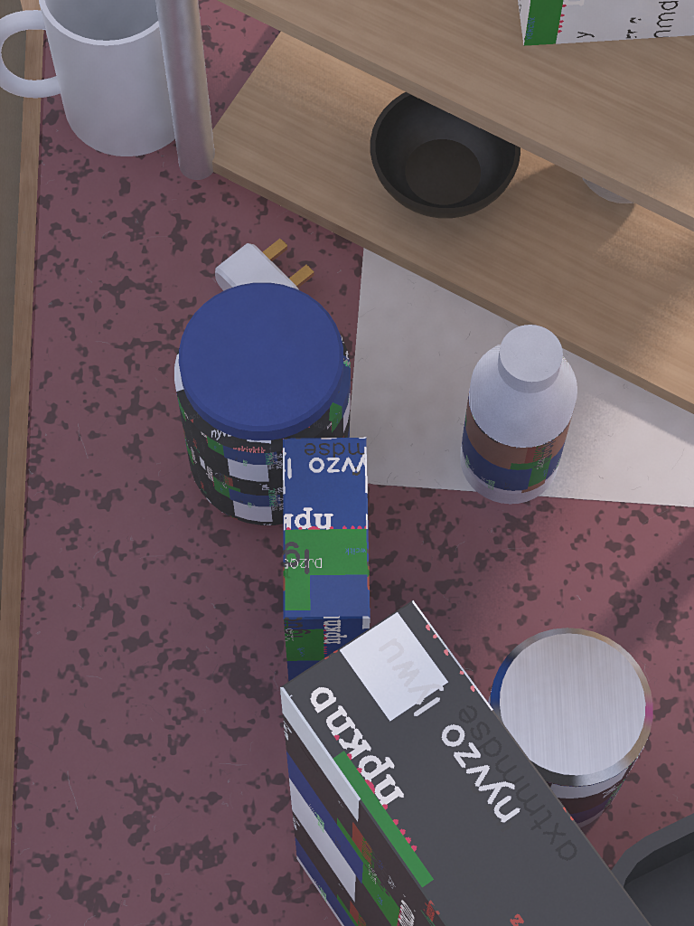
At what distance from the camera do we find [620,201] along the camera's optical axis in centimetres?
107.9

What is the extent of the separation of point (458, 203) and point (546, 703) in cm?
32.6

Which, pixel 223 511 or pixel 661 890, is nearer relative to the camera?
pixel 661 890

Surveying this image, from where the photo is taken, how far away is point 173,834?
0.979 m

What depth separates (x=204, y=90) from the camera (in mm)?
1046

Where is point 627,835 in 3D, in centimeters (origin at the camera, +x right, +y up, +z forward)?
(13.9, -18.5, 97.9)

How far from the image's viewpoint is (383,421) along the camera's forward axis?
106.4cm

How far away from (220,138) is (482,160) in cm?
14.9

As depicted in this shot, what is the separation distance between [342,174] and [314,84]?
0.061 meters

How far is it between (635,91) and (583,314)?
176 millimetres

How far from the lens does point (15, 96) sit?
1928 mm

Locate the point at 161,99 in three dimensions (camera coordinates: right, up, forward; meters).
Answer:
(-0.102, 0.200, 1.086)

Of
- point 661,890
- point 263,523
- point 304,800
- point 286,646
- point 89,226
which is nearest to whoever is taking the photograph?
point 304,800

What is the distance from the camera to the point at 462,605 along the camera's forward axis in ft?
3.362

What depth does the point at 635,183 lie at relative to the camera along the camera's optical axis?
90.9 cm

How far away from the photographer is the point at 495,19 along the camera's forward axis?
943 millimetres

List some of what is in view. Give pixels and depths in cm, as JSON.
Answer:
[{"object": "bottle", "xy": [518, 416], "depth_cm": 95.5}, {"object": "can", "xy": [576, 713], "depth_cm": 89.0}]
